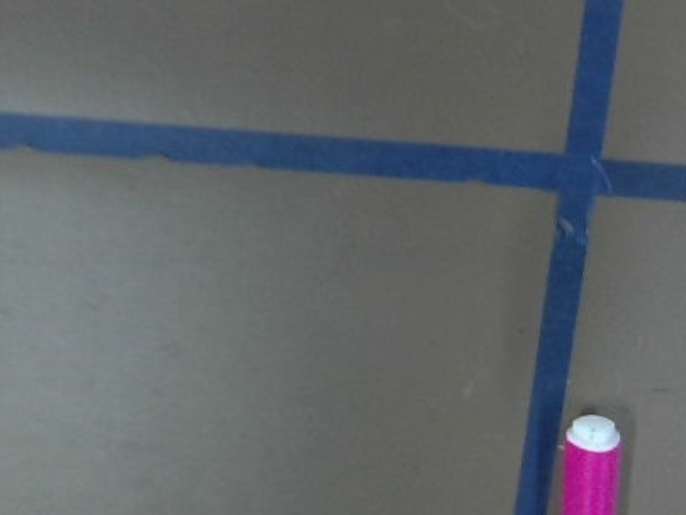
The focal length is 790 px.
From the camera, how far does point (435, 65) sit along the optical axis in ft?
0.690

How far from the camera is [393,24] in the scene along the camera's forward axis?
0.686 feet

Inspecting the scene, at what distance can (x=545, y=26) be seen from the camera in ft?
0.675

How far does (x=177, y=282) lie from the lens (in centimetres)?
23.0

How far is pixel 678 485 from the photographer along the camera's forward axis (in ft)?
0.754

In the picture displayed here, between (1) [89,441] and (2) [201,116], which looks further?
(1) [89,441]

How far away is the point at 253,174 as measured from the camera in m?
0.221

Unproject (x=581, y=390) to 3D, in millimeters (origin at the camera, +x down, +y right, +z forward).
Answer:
(39, 70, 226)

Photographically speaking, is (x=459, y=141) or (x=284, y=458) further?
(x=284, y=458)

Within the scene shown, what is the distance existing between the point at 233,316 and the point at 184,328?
15 mm

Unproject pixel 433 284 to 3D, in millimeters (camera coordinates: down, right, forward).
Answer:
(8, 26, 223)

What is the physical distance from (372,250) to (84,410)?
10.0cm

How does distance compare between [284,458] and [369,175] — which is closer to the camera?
[369,175]

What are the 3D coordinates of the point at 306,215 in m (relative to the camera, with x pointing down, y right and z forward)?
(-0.012, -0.010, 0.222)

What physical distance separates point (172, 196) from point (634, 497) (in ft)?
0.535

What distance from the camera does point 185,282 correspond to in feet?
0.753

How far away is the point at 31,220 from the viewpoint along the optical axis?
0.230 metres

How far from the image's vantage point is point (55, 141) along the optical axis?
224mm

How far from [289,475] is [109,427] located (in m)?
0.056

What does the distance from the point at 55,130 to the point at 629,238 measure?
16.0 cm

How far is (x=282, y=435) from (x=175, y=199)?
0.076 meters
